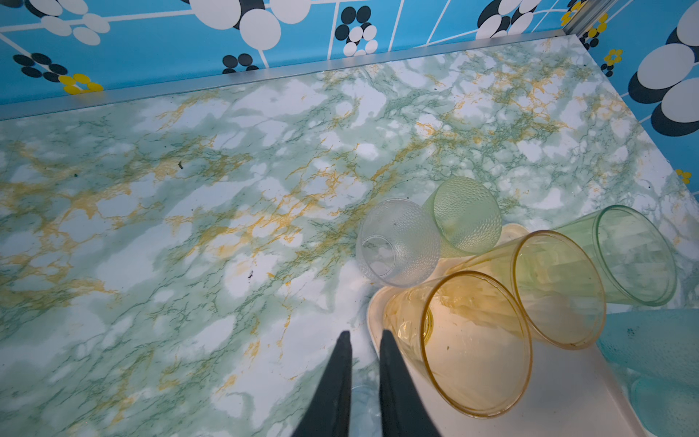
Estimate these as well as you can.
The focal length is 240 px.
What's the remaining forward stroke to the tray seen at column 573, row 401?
I'd say 107mm.
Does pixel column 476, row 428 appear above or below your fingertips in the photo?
Pixel column 476, row 428 appears below the fingertips in the photo.
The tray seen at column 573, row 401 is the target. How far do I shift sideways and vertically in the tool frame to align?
It's 267mm right and 258mm down in the gripper's frame.
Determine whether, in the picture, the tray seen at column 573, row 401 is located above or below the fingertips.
The tray seen at column 573, row 401 appears below the fingertips in the picture.
